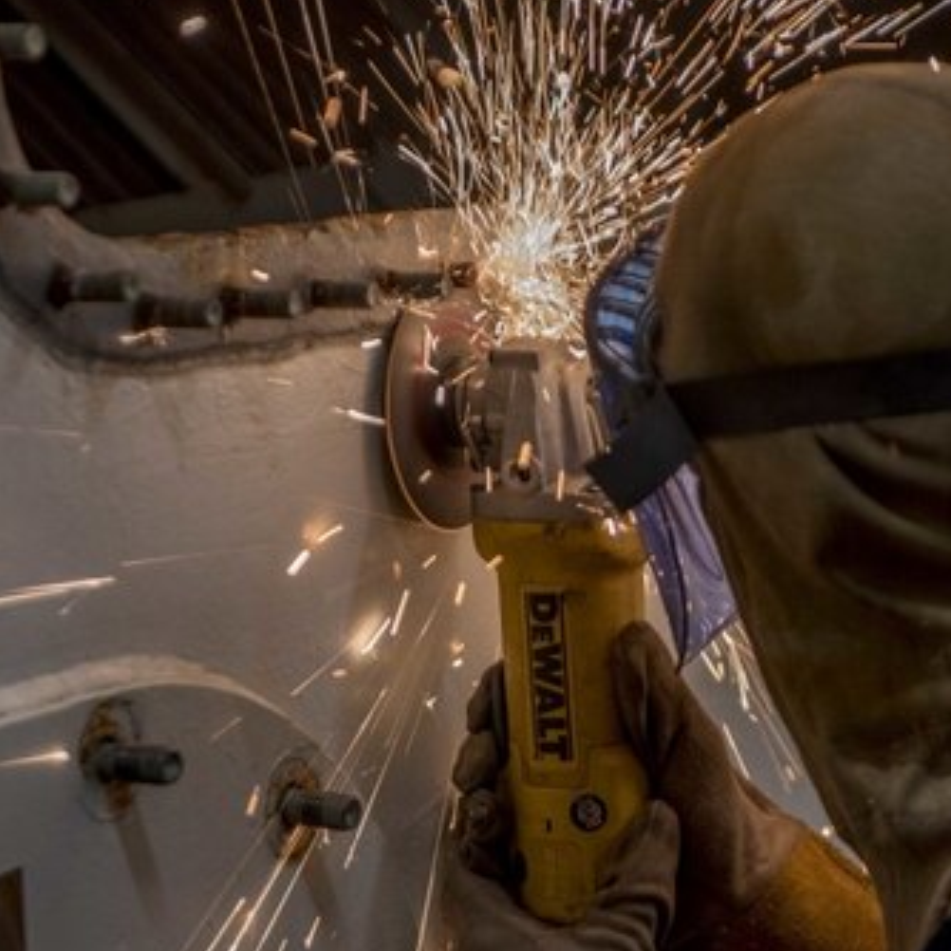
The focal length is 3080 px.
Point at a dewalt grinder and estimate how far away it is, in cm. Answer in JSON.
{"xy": [545, 576], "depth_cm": 141.5}
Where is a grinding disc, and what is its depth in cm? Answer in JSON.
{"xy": [431, 411], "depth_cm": 147.7}
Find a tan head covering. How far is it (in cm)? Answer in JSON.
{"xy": [923, 511], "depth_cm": 119.0}
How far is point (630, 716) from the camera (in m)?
1.436
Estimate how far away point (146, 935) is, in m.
1.252
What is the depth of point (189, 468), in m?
1.295
